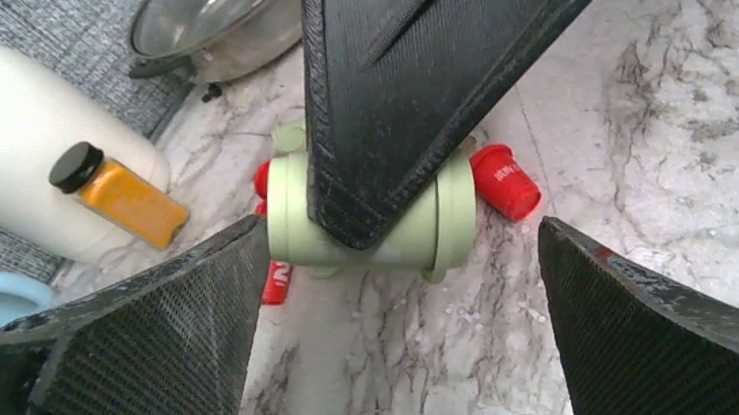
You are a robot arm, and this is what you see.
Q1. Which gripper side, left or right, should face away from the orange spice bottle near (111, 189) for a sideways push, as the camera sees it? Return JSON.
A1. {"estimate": "right"}

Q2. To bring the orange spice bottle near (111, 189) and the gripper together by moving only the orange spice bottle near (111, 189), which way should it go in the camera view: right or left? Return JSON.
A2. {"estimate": "right"}

